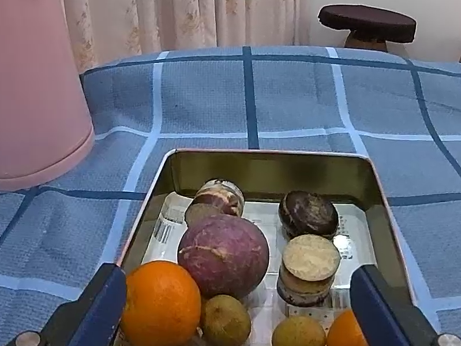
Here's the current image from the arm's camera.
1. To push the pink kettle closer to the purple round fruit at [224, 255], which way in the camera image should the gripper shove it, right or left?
Right
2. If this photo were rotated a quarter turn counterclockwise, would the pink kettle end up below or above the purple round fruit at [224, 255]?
Below
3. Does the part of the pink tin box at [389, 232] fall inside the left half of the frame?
No
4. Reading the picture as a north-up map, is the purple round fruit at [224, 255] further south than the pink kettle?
Yes
